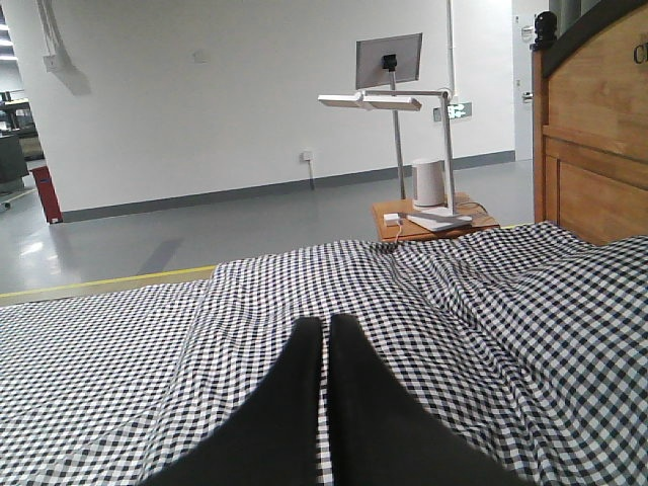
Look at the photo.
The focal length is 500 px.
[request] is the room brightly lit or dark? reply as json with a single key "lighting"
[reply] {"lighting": "bright"}
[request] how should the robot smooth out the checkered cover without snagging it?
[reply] pinch an edge lightly and pull slowly
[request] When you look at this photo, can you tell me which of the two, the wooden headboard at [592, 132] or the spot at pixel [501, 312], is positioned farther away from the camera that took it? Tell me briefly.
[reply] The wooden headboard at [592, 132] is more distant.
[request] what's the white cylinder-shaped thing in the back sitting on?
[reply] a wooden nightstand
